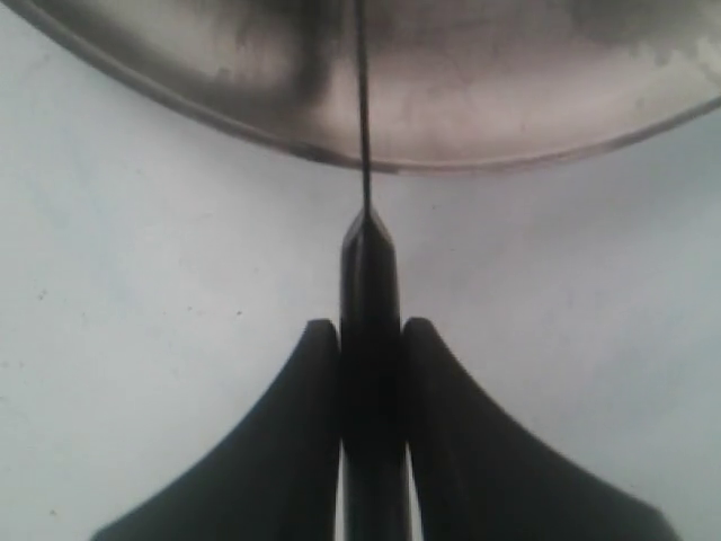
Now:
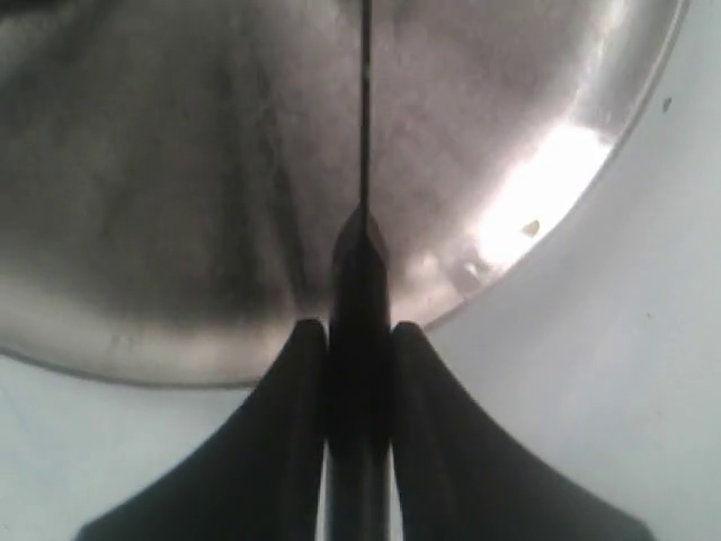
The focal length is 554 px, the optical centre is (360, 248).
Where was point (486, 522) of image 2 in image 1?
on the gripper
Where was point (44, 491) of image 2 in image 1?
[91, 254]
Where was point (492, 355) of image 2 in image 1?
[657, 210]
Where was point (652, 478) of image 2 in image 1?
out of view
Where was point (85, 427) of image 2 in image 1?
[152, 186]
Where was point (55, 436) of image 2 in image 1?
[115, 189]
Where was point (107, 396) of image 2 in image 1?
[186, 153]
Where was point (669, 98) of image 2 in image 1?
out of view
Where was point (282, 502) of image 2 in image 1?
on the gripper
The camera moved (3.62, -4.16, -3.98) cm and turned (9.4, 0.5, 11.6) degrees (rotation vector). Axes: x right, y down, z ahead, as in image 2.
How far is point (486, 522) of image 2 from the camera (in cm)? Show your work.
In image 1: it moves with the camera, so can't triangulate
Depth by eye ≈ 5.7 cm
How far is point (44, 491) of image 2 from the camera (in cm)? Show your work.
In image 1: (91, 254)
Lens distortion: small
Corrected for the turn = (91, 254) rotated by (-9.4, -0.5, -11.6) degrees = (95, 402)
Shift in y = 402 - 491 = -89 px
Pixels from centre = 402 - 248 = 154 px
Depth = (focal length · move down - pixels from centre · move ahead) / shift = (554 · (-4.16) - 154 · (-3.98)) / (-89) = (-2304.64 - (-612.92)) / (-89) = -1691.72 / (-89) = 19.0 cm
